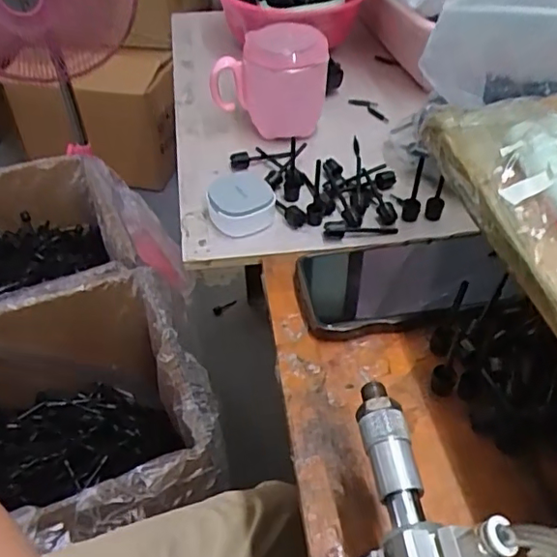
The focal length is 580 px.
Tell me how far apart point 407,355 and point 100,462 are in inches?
24.37

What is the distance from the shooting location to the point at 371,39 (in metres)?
0.702

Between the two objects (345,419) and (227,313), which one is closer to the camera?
(345,419)

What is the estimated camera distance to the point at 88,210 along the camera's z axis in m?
1.090

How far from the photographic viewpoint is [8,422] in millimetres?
863

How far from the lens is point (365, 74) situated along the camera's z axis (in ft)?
2.173

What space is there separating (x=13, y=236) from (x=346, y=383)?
0.847 meters

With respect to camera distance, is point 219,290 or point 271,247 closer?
point 271,247

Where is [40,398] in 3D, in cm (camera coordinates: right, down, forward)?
(-36.7, 18.5, 89.6)

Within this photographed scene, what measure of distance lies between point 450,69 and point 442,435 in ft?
0.815

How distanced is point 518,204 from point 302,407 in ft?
0.599

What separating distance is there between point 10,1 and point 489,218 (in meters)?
0.930

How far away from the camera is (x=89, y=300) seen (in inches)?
32.01

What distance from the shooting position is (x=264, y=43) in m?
0.533

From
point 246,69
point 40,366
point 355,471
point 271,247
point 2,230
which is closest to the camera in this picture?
point 355,471

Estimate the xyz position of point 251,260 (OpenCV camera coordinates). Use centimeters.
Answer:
(-2.2, -1.5, 48.4)

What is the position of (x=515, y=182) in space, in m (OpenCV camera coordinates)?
(0.125, -0.051, 0.307)

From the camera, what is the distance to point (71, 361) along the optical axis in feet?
2.808

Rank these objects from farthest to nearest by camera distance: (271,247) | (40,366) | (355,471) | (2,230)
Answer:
1. (2,230)
2. (40,366)
3. (271,247)
4. (355,471)

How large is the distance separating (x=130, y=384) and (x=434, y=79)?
26.91 inches

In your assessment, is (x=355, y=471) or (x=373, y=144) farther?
(x=373, y=144)

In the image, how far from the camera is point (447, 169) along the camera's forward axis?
341 mm

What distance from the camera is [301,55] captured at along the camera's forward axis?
52.6 cm
